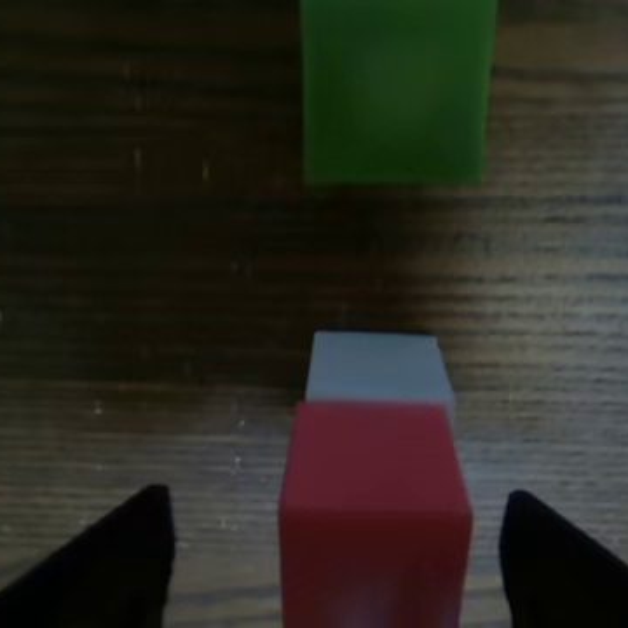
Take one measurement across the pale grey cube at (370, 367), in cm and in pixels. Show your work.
Real size ≈ 2.6 cm
Edge pixels: (310, 361), (447, 376)
Size in the image = √((447 − 310)² + (376 − 361)²) = 138 px
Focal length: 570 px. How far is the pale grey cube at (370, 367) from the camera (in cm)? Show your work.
Distance = focal length × real size ÷ size in the image = 570 × 2.6 ÷ 138 = 10.7 cm
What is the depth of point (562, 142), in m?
0.104
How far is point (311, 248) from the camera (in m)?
0.113
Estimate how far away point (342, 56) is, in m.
0.075
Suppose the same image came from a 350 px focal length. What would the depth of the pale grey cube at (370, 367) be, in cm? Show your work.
Distance = focal length × real size ÷ size in the image = 350 × 2.6 ÷ 138 = 6.6 cm
